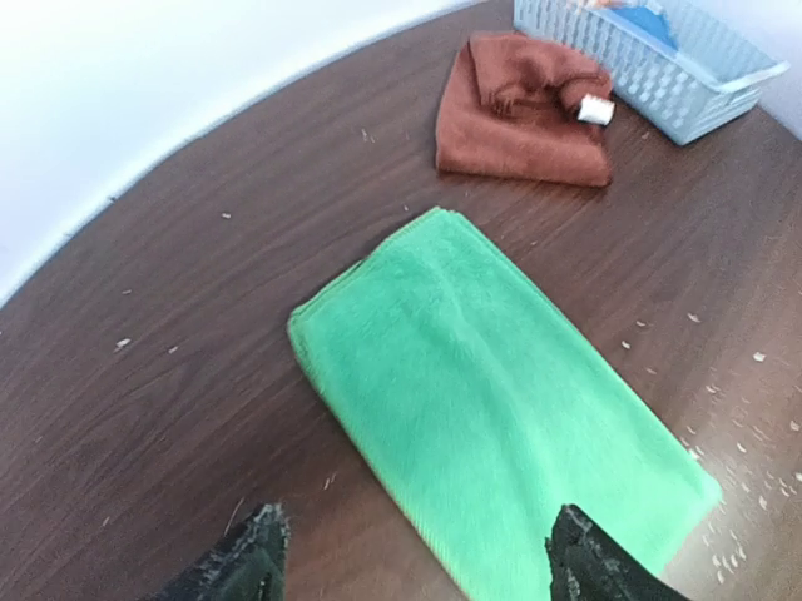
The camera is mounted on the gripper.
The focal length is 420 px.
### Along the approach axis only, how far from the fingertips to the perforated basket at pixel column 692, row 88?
Around 28.4 cm forward.

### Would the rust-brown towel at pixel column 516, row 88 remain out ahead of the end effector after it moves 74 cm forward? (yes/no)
No

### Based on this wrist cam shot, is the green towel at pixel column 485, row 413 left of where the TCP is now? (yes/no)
No

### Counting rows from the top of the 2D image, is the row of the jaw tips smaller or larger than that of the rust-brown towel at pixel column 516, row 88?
The row number is larger for the jaw tips.

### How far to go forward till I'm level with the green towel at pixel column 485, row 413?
I'd say 14.3 cm.

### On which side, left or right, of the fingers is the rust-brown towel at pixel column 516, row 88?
I'm going with right.

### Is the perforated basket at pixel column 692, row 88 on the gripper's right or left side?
Right, judging by the image.

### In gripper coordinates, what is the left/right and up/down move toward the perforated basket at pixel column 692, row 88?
Move 25.0 cm right and 15.4 cm up.

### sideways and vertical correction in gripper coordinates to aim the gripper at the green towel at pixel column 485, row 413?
Aligning the claw with the green towel at pixel column 485, row 413 in the gripper frame takes 4.3 cm right and 7.5 cm down.

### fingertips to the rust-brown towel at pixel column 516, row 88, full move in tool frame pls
You'd move 9.1 cm right, 13.3 cm up and 33.0 cm forward.

